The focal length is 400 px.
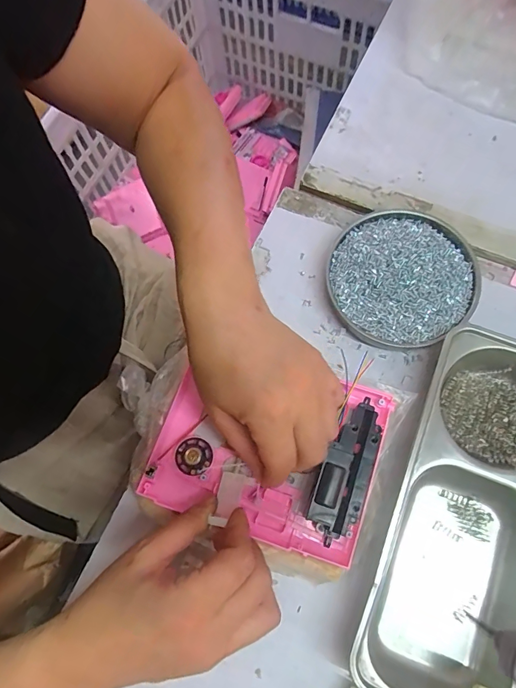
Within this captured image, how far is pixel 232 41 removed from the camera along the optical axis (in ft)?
3.73

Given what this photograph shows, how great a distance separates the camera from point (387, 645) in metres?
0.27

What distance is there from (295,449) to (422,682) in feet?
0.66

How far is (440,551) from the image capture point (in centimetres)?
30.2

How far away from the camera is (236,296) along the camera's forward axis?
262mm

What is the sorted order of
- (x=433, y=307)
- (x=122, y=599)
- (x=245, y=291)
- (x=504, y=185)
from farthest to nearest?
(x=504, y=185)
(x=433, y=307)
(x=245, y=291)
(x=122, y=599)

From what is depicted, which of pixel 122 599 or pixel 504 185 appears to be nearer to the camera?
pixel 122 599

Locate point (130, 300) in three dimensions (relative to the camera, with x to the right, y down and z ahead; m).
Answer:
(-0.136, -0.044, 0.445)

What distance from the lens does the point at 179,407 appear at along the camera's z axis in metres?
0.33

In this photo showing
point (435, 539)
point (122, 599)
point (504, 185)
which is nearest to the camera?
point (122, 599)

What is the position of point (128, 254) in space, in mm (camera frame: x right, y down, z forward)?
(-148, -100, 479)

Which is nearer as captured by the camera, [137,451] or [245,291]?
[245,291]

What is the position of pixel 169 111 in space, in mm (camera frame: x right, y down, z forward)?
(-63, -168, 312)

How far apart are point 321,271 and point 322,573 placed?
0.26 metres

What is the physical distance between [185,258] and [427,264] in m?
0.22

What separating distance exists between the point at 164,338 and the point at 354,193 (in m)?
0.25

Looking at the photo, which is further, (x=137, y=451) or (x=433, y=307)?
(x=433, y=307)

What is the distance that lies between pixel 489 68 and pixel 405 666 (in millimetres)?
569

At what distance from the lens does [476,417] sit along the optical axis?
1.038 feet

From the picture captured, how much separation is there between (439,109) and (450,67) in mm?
48

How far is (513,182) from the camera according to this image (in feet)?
1.34

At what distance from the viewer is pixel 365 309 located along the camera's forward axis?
35.9cm

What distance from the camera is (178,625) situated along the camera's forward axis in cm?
20.2
